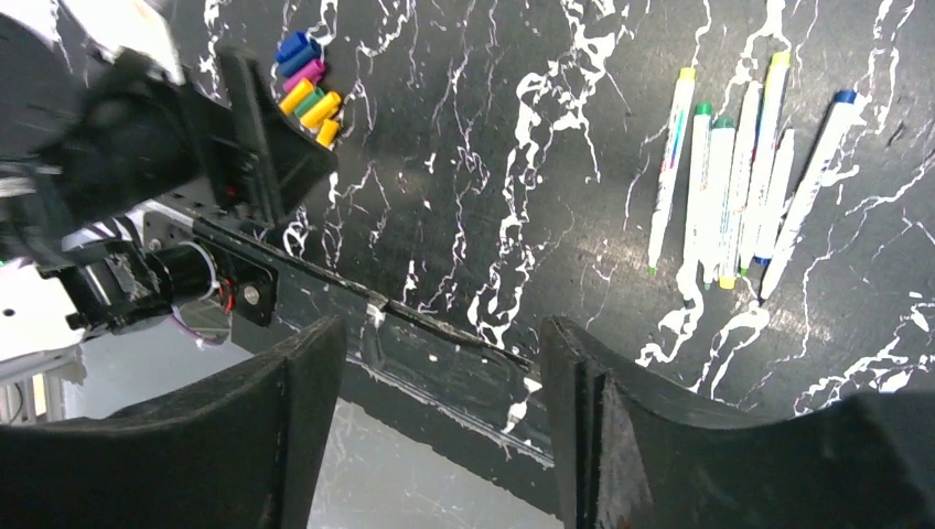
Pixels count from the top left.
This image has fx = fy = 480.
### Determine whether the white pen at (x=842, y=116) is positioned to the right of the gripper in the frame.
yes

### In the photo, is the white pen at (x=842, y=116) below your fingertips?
no

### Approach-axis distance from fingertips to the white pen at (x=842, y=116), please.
15.3 centimeters

